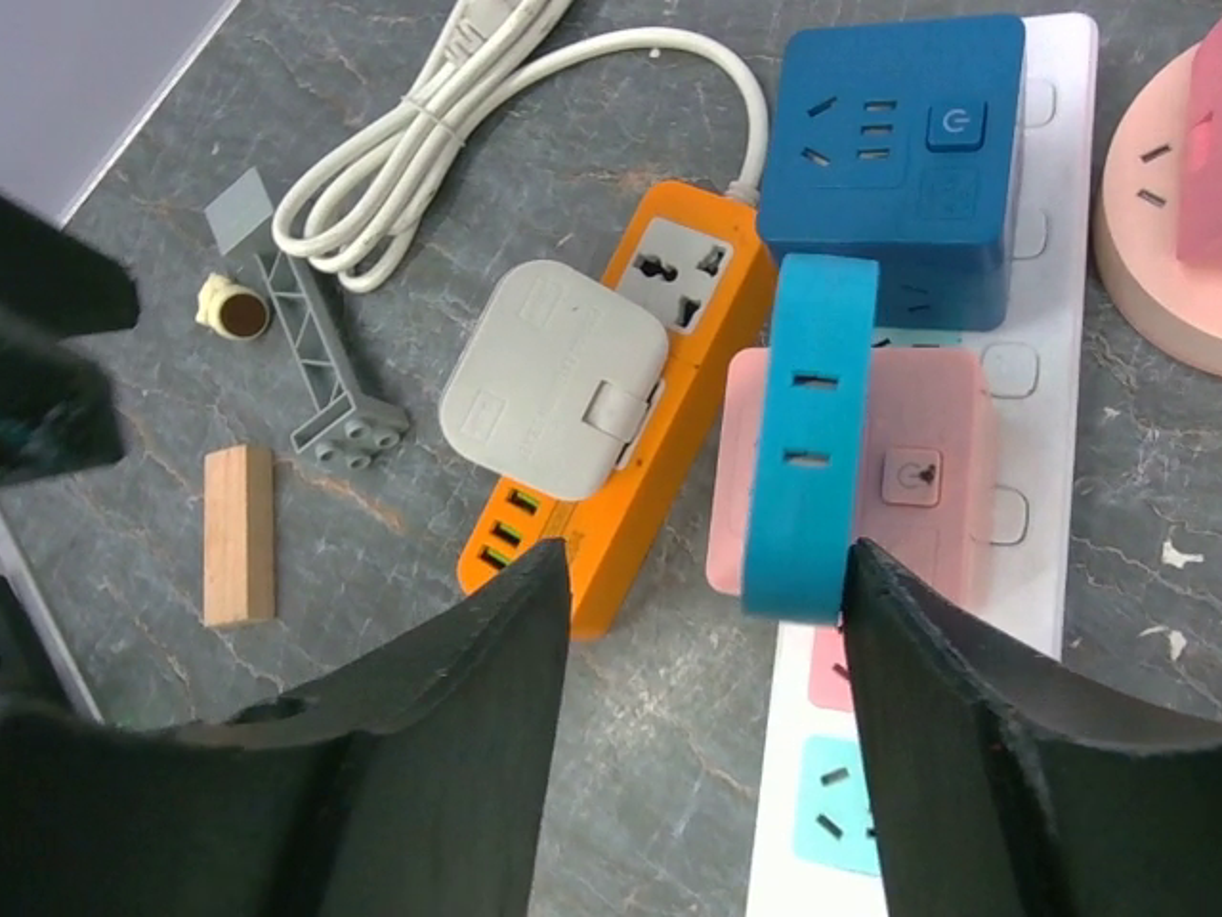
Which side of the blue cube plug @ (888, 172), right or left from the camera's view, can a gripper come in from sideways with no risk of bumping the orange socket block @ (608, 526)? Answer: right
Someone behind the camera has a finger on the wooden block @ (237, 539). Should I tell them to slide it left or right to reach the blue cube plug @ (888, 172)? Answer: right
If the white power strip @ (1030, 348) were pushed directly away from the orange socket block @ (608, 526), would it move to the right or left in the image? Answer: right
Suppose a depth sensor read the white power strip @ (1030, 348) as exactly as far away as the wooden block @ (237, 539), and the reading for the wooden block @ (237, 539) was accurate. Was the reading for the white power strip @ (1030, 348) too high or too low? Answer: too high
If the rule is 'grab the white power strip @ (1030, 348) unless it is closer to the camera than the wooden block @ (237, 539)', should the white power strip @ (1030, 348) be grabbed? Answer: no
